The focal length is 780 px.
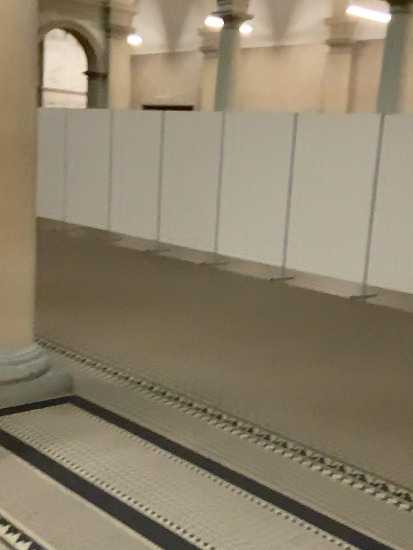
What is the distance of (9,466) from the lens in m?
3.48

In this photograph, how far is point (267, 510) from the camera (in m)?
3.20

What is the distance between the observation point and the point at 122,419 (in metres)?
4.18

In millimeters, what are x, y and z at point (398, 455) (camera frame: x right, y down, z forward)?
(981, 922, 3887)

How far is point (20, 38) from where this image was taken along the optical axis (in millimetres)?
4096

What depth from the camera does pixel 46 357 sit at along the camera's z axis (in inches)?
187

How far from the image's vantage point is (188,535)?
9.61 feet

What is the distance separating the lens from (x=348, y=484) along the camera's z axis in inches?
138

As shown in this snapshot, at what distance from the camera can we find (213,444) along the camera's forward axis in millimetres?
3916

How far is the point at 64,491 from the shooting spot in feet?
10.7
